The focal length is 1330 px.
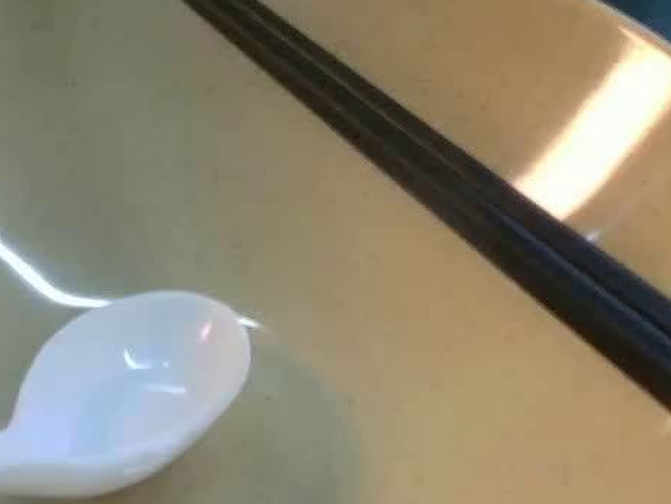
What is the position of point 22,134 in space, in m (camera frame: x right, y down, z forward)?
(-0.068, -0.026, 0.289)

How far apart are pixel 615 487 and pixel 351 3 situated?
12.6 cm

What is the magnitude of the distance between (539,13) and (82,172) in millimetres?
103

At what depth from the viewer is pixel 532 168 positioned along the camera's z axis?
28.5 cm

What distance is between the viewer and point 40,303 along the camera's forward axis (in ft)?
0.929

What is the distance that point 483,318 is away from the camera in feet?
0.902

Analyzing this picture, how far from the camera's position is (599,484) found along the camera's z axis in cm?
23.1

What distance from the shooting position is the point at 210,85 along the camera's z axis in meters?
0.299

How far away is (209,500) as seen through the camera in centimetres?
25.4

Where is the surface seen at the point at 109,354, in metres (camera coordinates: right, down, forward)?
(-0.045, 0.021, 0.264)

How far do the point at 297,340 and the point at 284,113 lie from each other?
0.166 feet

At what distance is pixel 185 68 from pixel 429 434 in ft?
0.323

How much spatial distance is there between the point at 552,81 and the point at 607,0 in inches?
3.17

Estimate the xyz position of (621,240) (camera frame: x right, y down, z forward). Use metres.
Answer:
(0.055, -0.002, 0.265)

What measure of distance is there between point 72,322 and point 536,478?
0.339 ft

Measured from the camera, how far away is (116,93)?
0.976 feet

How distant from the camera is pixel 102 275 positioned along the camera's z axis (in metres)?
0.293

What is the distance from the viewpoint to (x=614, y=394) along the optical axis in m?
0.243
